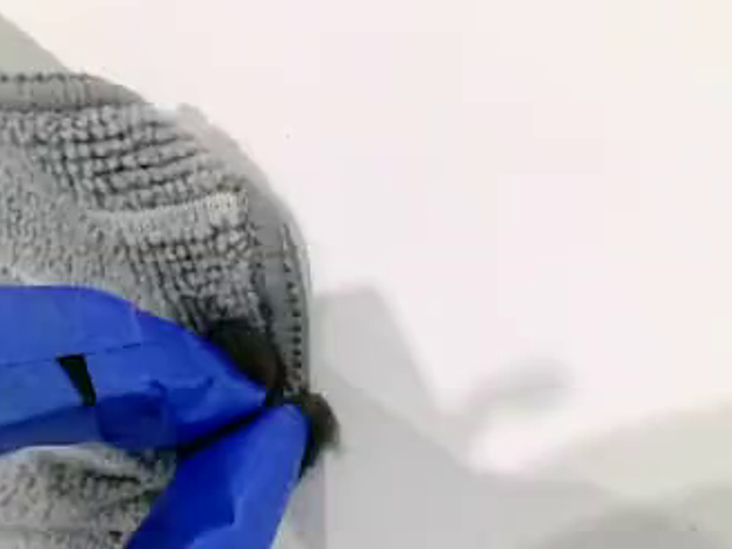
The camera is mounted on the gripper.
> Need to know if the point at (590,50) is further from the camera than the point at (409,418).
Nope.
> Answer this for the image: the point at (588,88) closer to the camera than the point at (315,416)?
Yep.
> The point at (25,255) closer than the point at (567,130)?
Nope.
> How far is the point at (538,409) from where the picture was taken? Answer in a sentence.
The estimated depth of the point at (538,409) from the camera is 0.132 metres.
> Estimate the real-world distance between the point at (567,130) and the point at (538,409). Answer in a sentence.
The segment joining the point at (567,130) and the point at (538,409) has a length of 0.036 metres.
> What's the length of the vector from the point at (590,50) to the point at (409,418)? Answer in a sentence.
The distance from the point at (590,50) to the point at (409,418) is 0.055 metres.
